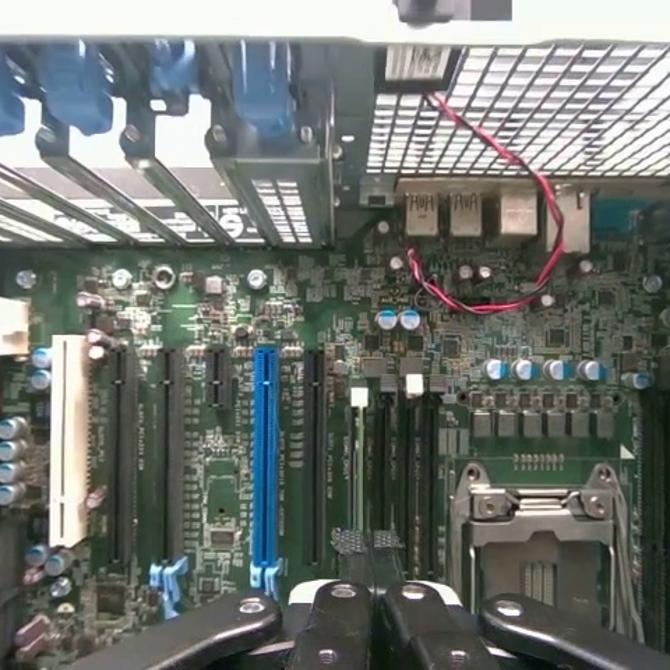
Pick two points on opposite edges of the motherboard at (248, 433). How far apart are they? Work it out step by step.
True size ≈ 28.1 cm
Opposite edges: (0, 442), (655, 420)
Size in pixels = √((655 − 0)² + (442 − 420)²) = 655 px
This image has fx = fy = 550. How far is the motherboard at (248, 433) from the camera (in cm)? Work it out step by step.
Depth = focal length × true size ÷ size in pixels = 550 × 28.1 ÷ 655 = 23.6 cm
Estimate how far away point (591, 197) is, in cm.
22.0
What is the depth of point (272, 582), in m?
0.224
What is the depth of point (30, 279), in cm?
23.9
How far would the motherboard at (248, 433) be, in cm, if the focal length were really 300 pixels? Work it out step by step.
Depth = focal length × true size ÷ size in pixels = 300 × 28.1 ÷ 655 = 12.9 cm
